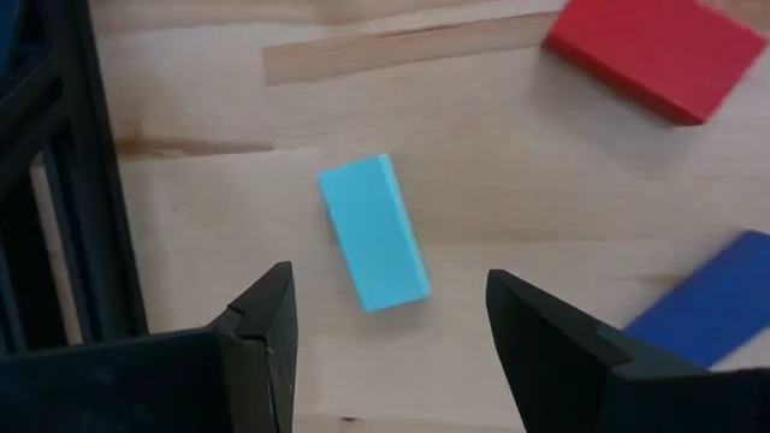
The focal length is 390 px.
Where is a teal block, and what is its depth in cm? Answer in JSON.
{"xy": [374, 231], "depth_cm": 16.1}
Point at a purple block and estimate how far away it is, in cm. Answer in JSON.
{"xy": [710, 314], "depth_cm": 14.9}
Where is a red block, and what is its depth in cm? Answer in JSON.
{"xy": [656, 54], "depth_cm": 13.1}
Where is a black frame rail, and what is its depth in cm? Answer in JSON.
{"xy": [72, 181], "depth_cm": 18.5}
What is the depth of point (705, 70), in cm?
12.8
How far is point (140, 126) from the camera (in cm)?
19.0
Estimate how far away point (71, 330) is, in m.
0.211
